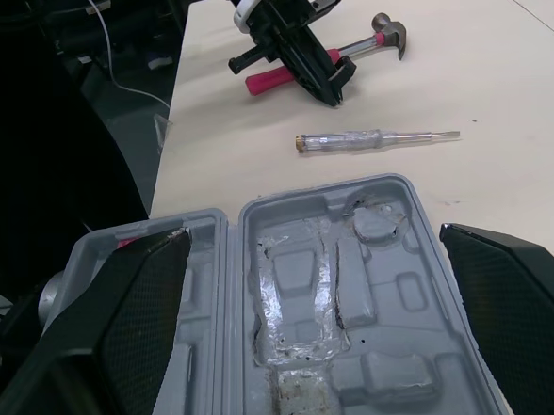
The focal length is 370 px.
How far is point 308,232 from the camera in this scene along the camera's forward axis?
251 mm

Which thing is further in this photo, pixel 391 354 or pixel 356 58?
pixel 356 58

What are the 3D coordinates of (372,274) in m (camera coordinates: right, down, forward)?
(0.056, 0.040, 0.219)

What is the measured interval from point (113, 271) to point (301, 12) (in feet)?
0.979

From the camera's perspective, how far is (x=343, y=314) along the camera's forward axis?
0.203 m

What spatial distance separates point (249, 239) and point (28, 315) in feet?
0.699

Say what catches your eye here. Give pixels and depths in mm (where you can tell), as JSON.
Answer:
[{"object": "table", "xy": [514, 107]}, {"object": "black tape roll", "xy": [344, 72], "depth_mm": 329}, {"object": "clear screwdriver", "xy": [373, 140]}, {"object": "open grey tool case", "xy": [354, 305], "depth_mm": 205}, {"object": "pink-handled hammer", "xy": [368, 41], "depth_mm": 384}]

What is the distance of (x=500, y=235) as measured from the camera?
8.1cm

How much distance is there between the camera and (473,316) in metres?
0.086

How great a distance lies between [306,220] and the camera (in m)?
0.257

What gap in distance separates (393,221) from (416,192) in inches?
1.46

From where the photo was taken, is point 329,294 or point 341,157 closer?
point 329,294

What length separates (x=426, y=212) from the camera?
0.811 ft

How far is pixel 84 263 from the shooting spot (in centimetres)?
27.2

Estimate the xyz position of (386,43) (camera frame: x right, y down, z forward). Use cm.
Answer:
(11.5, -17.3, 38.5)

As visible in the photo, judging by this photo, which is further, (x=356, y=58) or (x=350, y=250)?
(x=356, y=58)

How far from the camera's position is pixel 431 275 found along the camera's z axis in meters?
0.208

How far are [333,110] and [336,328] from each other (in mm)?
212
